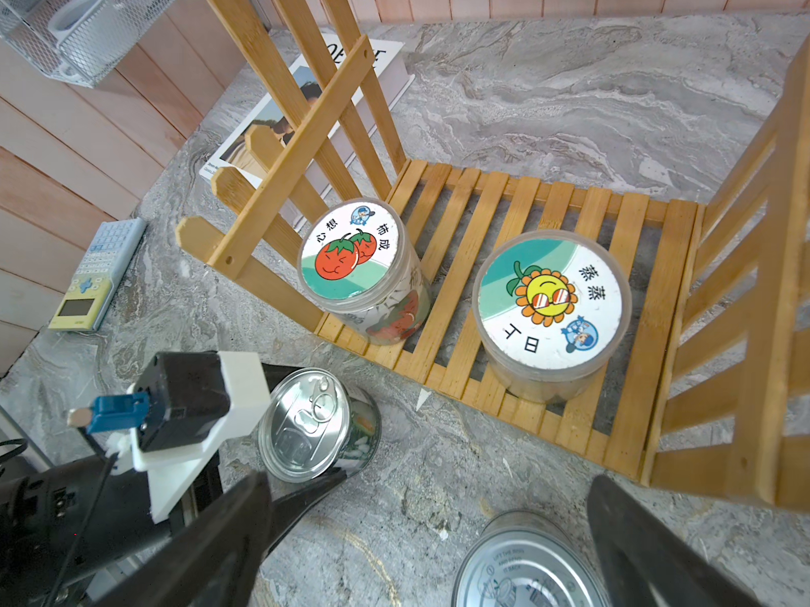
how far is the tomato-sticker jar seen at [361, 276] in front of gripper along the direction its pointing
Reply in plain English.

The forward distance from the fingertips along the tool axis to the tomato-sticker jar seen at [361, 276] is 14.8 cm.

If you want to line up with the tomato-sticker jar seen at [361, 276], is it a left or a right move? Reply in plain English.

Horizontally, the tomato-sticker jar seen at [361, 276] is offset from the gripper to the left.

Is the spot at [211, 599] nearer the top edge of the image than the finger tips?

No.

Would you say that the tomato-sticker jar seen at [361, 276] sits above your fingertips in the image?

Yes.

